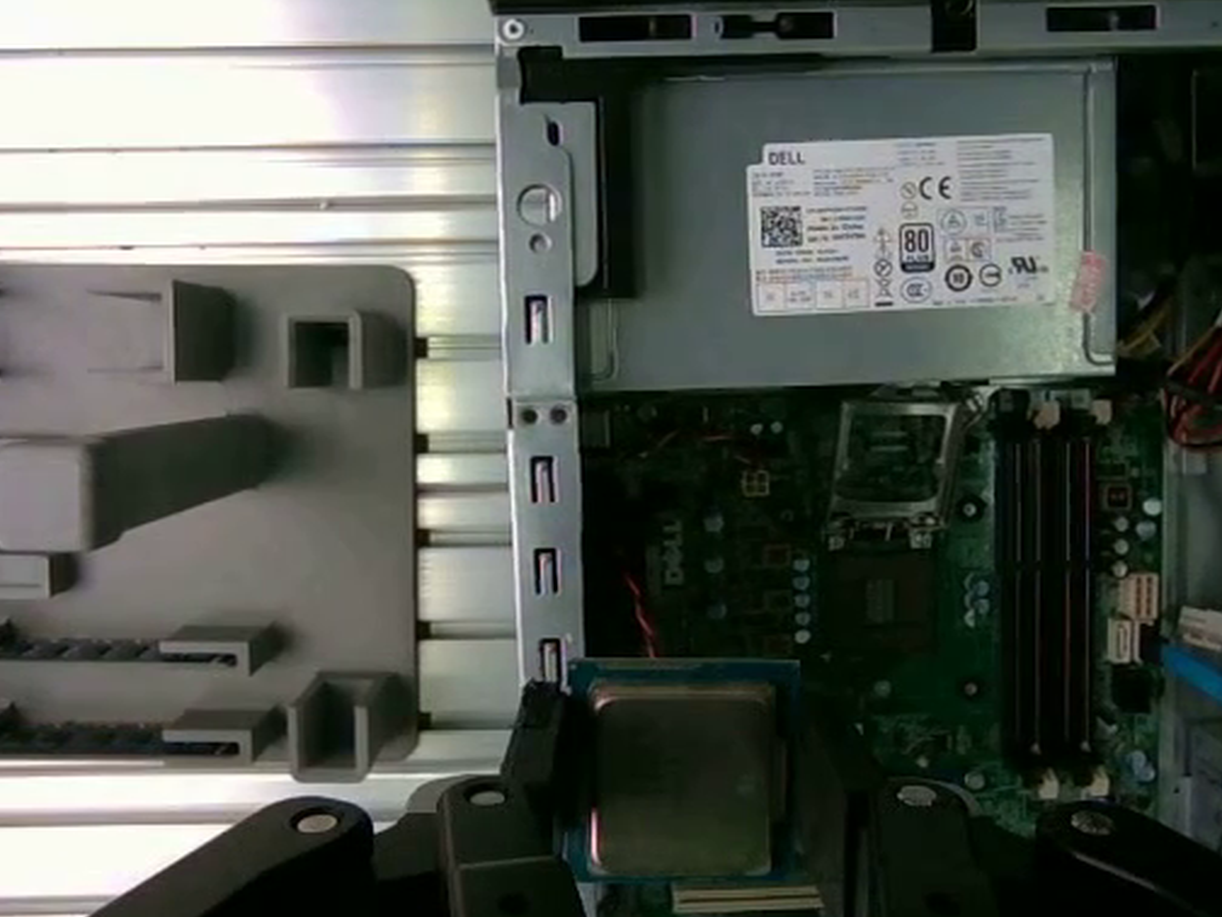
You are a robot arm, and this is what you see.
Is the pixel column number of the empty cpu socket at (900, 447) higher than that of the image's centre column? -> Yes
The empty cpu socket at (900, 447) would end up on which side, right or left, if the picture were turned through 360°? -> Right
In the picture, is moving to the grey power supply at (869, 224) from the centre a move towards or away from the right edge? -> Towards
